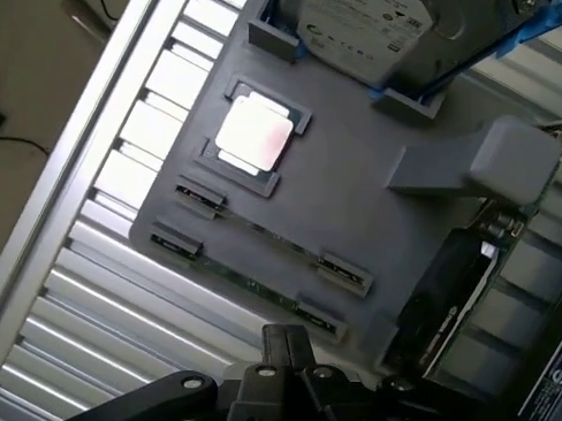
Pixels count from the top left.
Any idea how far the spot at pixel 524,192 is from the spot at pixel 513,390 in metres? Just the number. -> 0.202
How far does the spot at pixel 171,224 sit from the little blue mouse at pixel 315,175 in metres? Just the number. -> not in this picture
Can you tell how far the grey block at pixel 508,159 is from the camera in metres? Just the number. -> 0.179
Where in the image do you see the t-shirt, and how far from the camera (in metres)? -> no t-shirt visible
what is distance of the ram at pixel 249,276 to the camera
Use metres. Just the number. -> 0.314
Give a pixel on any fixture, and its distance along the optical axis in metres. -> 376,211, 0.316 m
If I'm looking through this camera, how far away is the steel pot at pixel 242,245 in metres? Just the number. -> no steel pot in this image
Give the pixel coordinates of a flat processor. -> 255,136
